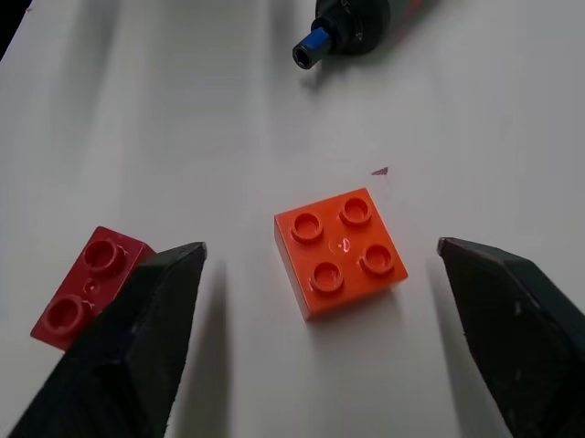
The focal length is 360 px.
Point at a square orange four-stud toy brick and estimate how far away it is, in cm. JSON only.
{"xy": [341, 251], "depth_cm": 10.6}
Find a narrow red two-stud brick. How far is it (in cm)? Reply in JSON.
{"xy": [85, 282], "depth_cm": 9.6}
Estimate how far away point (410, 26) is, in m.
0.168
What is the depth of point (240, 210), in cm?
13.3
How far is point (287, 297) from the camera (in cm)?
12.0
